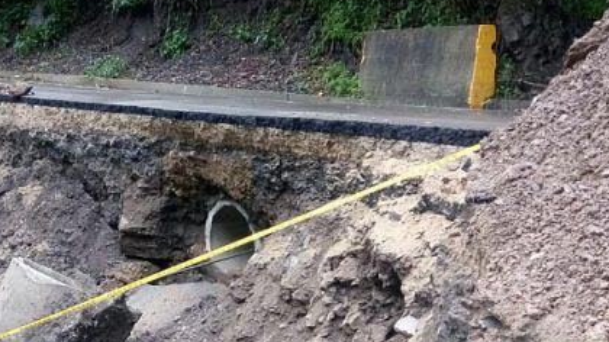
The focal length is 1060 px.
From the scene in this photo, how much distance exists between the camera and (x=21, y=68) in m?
16.7

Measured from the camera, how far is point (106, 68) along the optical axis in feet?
50.3

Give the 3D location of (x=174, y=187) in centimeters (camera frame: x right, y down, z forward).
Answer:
(-86, 11, 703)

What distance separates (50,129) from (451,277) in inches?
174

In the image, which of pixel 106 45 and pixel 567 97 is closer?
pixel 567 97

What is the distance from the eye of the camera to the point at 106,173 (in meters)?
7.39

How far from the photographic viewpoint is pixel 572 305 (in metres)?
3.66

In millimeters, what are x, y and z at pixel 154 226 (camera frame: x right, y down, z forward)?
(-995, 368, 7023)

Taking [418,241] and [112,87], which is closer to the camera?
[418,241]

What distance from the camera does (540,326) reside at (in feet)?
11.9

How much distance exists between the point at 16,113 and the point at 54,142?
2.38ft

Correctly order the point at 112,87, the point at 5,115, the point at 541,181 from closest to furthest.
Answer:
the point at 541,181, the point at 5,115, the point at 112,87

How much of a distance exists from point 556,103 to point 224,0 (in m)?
10.7

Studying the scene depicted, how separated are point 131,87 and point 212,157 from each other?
653 centimetres

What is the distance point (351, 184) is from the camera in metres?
5.91

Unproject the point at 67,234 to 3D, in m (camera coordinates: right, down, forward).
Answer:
(-1.67, 0.44, 7.37)

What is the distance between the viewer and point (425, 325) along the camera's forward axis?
4390 mm

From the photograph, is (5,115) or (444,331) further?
(5,115)

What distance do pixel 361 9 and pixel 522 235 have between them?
30.4ft

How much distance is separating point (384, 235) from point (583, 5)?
18.1 feet

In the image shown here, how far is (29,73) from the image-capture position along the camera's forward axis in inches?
623

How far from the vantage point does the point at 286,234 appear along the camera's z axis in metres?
6.04

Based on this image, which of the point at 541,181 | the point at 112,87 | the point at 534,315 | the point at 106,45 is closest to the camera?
the point at 534,315
